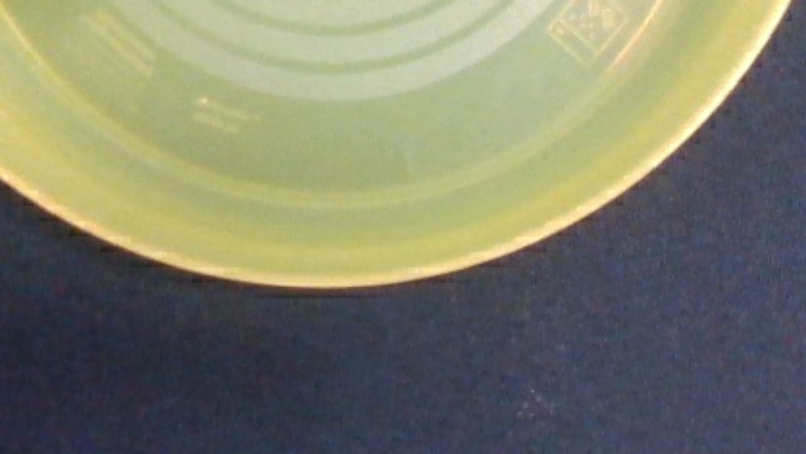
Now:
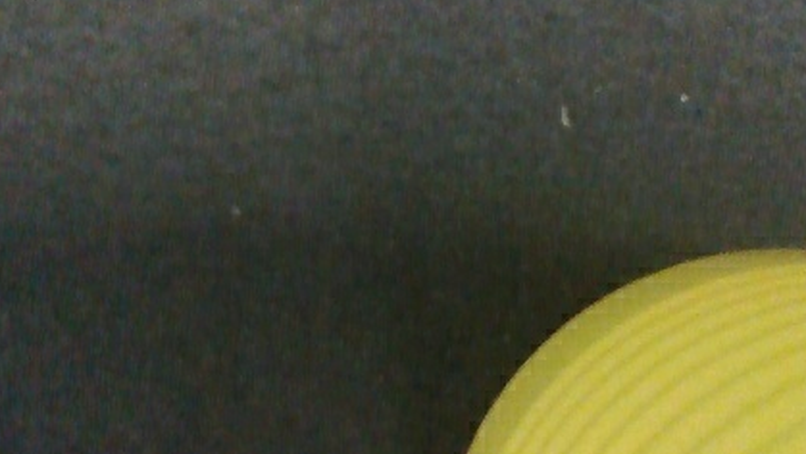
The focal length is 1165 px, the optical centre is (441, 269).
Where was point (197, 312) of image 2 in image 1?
out of view
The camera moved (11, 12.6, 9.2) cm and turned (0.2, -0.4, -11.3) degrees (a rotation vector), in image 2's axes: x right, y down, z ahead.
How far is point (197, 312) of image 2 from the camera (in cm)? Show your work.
In image 1: out of view, so can't triangulate
Depth by eye ≈ 13.4 cm
